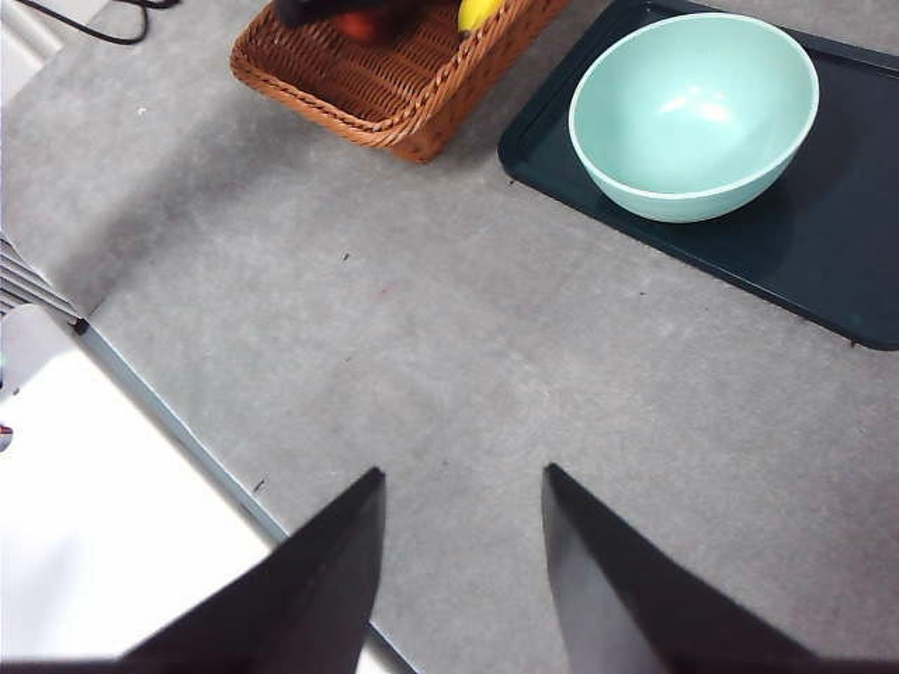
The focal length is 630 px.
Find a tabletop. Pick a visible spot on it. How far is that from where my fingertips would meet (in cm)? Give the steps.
Where the fingertips would meet: pixel (465, 487), depth: about 12.3 cm
Tabletop: pixel (464, 353), depth: about 37.1 cm
Forward = object depth - fingertip depth = 37.1 - 12.3 = 24.8 cm
Right of the fingertips: about 0.1 cm
Down from the fingertips: about -1.9 cm
Total distance = sqrt(forward^2 + right^2 + down^2) = sqrt(24.8^2 + 0.1^2 + (-1.9)^2) = 24.9 cm
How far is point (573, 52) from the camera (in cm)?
44.1
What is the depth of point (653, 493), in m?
0.31
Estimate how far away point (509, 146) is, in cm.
42.4
